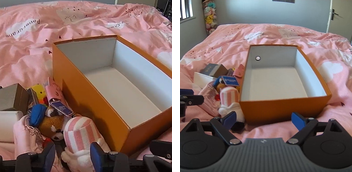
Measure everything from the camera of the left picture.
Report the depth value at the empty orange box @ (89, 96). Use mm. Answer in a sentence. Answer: From where the picture was taken, the empty orange box @ (89, 96) is about 302 millimeters away.
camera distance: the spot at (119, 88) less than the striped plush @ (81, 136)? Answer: No
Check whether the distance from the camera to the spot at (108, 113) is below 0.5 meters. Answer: Yes
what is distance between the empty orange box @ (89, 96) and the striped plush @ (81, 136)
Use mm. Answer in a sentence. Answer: The actual distance between the empty orange box @ (89, 96) and the striped plush @ (81, 136) is close to 85 millimeters.
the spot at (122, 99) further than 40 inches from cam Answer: No
